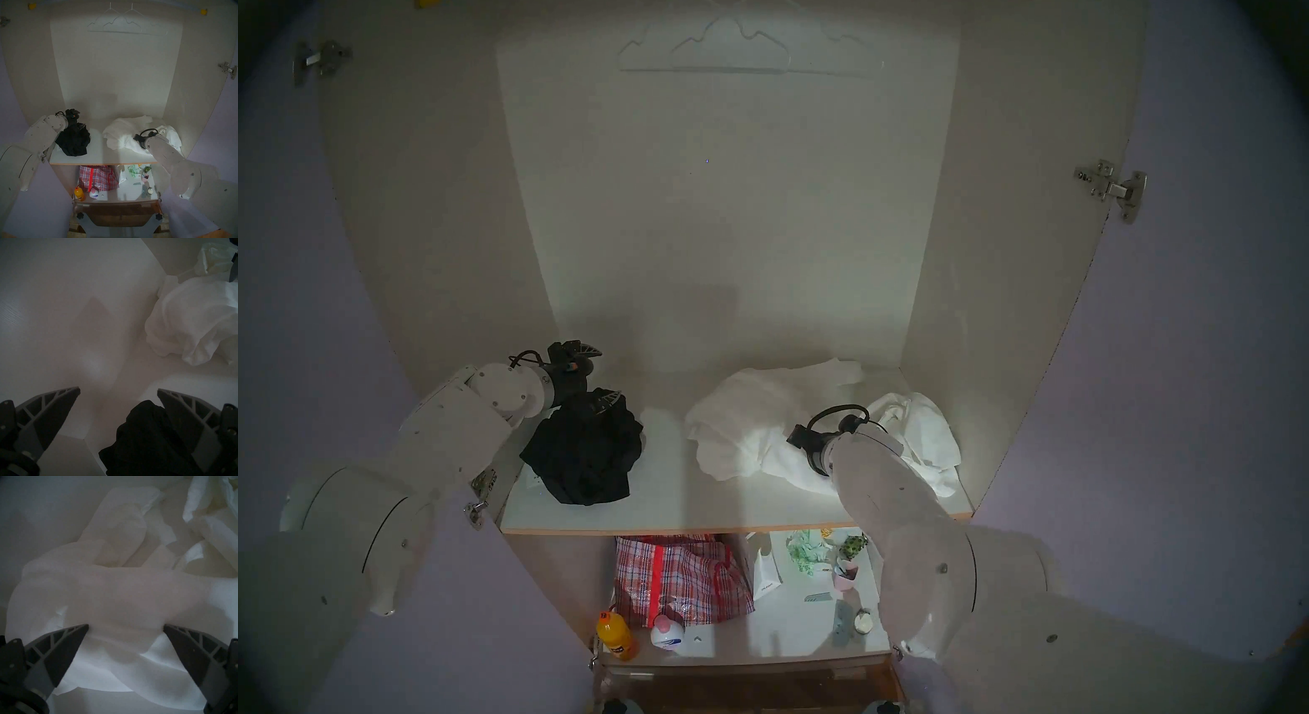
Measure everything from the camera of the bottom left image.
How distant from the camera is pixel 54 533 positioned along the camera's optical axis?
358 millimetres

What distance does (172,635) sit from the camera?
3.65 inches

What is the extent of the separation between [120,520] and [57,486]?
22.8cm

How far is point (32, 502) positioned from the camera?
10.45 inches

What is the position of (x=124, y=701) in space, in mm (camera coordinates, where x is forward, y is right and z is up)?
(141, 6, -147)

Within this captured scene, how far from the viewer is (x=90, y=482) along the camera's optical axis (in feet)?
0.89

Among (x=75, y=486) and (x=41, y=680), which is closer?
(x=41, y=680)

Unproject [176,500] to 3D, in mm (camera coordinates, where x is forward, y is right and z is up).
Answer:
(249, 144, 243)

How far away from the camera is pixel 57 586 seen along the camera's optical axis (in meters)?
0.15

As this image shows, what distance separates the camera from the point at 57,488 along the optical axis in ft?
0.85

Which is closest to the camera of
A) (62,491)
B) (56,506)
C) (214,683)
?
(214,683)

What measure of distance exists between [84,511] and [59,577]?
0.29 metres

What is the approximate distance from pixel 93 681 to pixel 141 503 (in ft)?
1.10

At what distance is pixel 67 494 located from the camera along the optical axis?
280 millimetres

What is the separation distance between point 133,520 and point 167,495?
0.575 ft

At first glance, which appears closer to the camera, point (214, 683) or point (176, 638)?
point (214, 683)

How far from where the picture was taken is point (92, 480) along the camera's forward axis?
0.874 feet

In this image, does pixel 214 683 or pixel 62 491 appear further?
pixel 62 491

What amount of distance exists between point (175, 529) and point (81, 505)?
11.15 inches

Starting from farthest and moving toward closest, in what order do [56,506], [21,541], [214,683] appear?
[21,541] → [56,506] → [214,683]

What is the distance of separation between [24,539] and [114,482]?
33.5 centimetres

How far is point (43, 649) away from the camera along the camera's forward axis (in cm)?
7.4

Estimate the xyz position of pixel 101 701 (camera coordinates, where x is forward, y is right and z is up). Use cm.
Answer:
(15.8, -2.9, -16.6)
